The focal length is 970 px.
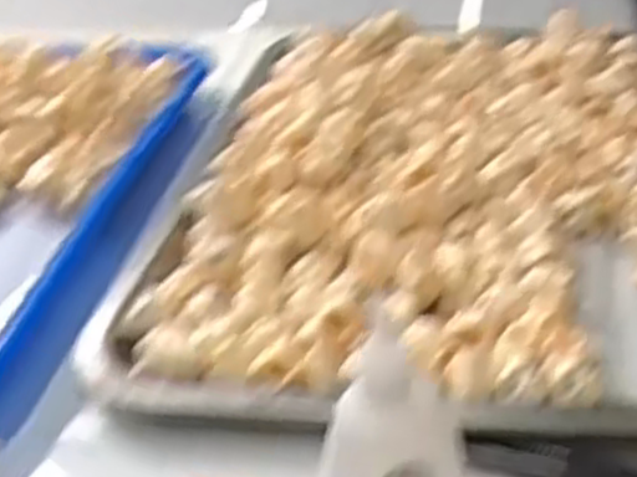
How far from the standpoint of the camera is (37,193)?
491mm

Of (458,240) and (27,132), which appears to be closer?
(458,240)

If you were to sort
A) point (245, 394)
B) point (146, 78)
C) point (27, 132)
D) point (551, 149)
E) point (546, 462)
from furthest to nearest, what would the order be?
point (146, 78), point (27, 132), point (551, 149), point (245, 394), point (546, 462)

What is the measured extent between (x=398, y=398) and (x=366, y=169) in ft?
0.71

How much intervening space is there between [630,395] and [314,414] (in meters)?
0.12

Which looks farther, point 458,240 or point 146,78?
point 146,78

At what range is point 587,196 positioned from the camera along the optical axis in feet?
1.43

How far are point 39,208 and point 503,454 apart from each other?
10.58 inches

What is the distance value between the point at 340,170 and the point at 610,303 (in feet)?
0.47

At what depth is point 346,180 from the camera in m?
0.48

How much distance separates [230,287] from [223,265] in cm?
1.0

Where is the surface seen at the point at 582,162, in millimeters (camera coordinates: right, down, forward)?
(131, -38, 467)

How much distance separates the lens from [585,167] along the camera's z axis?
46.5 cm

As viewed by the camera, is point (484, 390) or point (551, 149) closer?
point (484, 390)

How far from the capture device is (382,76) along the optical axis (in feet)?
1.78

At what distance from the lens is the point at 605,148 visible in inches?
18.86

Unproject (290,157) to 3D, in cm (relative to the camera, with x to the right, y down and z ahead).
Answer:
(-1.2, -3.9, 47.2)

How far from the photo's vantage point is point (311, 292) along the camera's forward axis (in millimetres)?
412

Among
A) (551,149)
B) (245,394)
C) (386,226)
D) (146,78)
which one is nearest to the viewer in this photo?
(245,394)

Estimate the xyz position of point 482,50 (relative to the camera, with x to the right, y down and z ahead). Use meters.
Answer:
(0.099, -0.114, 0.576)

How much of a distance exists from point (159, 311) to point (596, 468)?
7.29 inches

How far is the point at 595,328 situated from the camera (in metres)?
0.39

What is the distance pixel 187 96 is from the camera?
0.55 m
